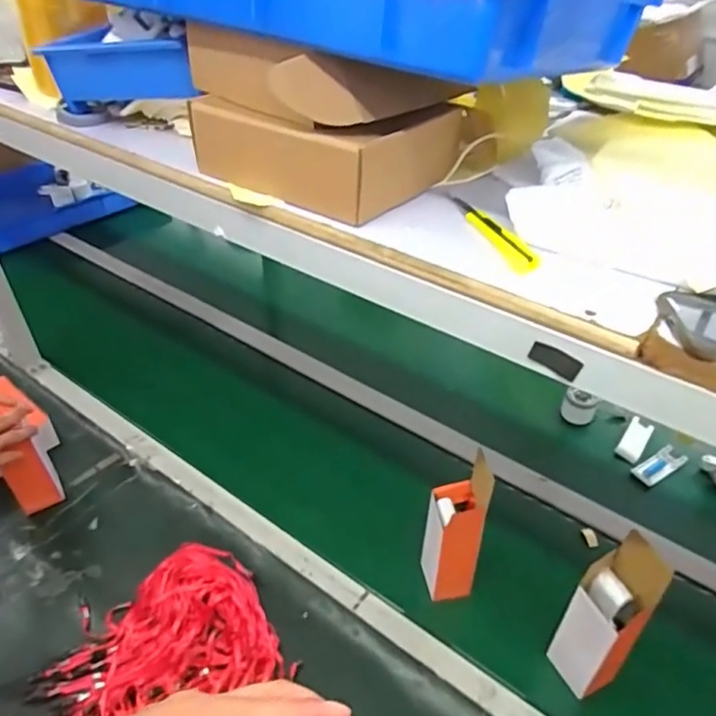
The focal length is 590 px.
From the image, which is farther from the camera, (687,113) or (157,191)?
(157,191)

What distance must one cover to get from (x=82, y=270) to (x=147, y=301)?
0.266 metres

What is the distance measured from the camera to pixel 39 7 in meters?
0.719

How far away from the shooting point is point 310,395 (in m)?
1.203

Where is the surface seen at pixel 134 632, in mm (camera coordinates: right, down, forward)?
(-294, 362, 768)

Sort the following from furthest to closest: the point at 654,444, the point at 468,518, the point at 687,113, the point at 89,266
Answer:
1. the point at 89,266
2. the point at 654,444
3. the point at 468,518
4. the point at 687,113

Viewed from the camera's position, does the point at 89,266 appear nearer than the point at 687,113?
No

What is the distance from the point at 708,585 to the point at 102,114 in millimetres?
1035

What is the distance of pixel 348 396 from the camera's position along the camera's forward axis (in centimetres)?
118.7

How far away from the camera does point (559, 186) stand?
0.496m

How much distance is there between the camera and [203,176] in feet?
1.989

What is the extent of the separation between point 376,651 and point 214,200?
0.591 metres

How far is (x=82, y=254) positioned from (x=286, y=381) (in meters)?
0.785

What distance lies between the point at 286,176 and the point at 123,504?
0.644 meters

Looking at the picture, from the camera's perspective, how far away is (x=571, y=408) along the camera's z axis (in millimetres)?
1077

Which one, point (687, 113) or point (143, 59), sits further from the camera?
point (143, 59)

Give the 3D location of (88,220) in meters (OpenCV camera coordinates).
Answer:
(-0.786, -0.400, 1.729)

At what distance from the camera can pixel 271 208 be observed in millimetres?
550

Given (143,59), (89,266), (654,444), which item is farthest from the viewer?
(89,266)

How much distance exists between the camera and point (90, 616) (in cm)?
80.0

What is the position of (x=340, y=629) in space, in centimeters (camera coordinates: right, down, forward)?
(-2.3, 36.2, 77.4)

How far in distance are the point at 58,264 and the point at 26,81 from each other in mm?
882

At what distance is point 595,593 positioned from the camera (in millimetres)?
649
